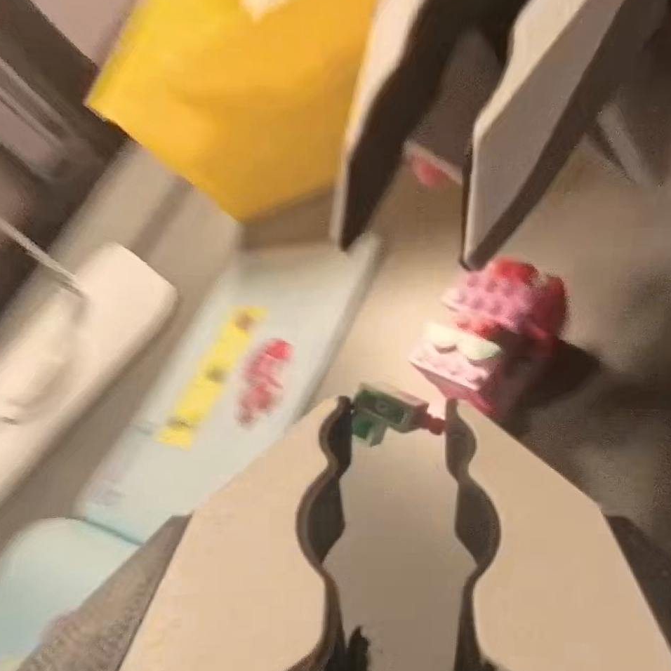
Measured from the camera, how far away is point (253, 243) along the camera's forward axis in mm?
408

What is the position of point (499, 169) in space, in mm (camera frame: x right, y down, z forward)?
(36, -33, 126)

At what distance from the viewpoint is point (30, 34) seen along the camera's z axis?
2.741 metres

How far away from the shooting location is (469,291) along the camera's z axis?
20.4cm

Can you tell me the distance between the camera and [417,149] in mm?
182

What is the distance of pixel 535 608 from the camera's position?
6.9 cm

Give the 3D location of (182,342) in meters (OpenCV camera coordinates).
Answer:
(-0.094, 0.009, 0.384)

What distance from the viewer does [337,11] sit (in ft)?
0.978

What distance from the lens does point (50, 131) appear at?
167.09 inches

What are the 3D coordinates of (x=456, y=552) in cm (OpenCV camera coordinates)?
(4.3, 7.5, 18.2)

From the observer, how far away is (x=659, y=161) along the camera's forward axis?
6.11 inches

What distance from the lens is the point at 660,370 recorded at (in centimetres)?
18.2
